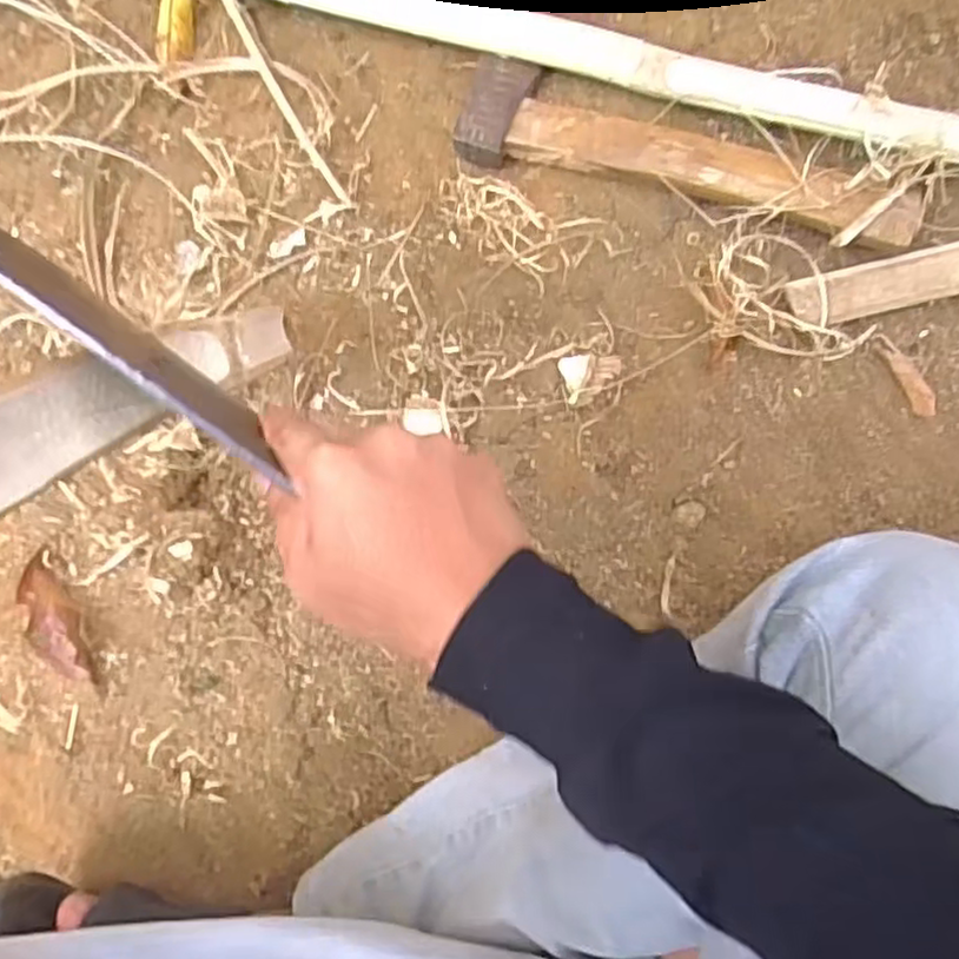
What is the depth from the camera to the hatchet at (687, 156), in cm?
49.1
